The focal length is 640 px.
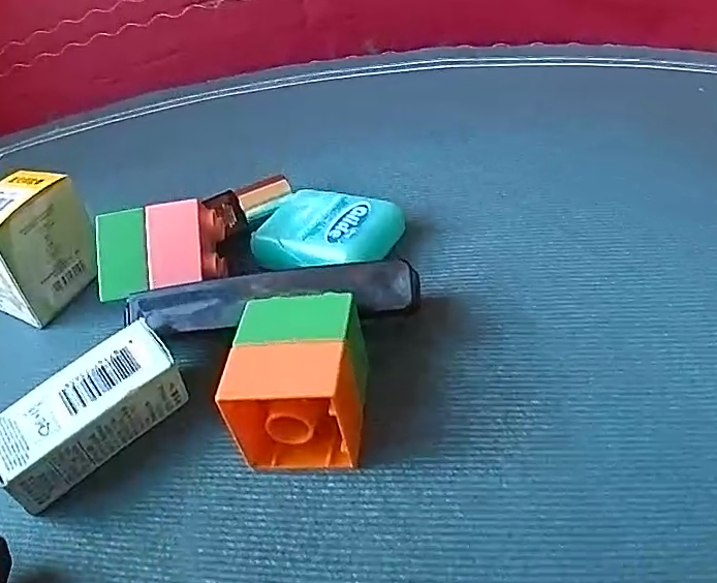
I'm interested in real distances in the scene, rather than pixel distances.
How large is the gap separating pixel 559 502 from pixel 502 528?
0.054 ft

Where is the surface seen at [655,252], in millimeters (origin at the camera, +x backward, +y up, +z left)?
(-225, 19, -112)

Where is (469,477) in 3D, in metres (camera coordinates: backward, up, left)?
(-0.158, -0.048, -0.029)

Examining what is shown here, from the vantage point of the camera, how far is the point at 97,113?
50.4cm

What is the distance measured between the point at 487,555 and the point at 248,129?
310 mm

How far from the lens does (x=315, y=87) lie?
0.428 m

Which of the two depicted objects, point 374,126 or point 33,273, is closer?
point 33,273

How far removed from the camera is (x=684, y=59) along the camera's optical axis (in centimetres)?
42.4

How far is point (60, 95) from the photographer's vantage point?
55.8 centimetres

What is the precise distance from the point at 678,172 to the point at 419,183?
124 millimetres

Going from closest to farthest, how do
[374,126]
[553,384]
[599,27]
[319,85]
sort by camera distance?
[553,384], [374,126], [319,85], [599,27]

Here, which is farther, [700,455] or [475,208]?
[475,208]

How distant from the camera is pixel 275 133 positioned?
36.8 centimetres

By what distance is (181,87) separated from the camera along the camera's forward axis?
49.9 cm

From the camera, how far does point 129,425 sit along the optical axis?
181mm

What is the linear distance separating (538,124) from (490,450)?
0.731 feet

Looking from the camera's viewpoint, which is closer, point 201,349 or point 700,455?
point 700,455

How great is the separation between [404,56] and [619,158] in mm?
226

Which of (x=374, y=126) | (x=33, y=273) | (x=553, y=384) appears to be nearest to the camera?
(x=553, y=384)

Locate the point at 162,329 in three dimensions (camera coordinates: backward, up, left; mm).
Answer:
(-198, -10, 63)

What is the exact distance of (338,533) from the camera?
0.151 m

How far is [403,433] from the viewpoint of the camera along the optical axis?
0.174 meters

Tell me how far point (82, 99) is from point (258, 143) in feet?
1.012
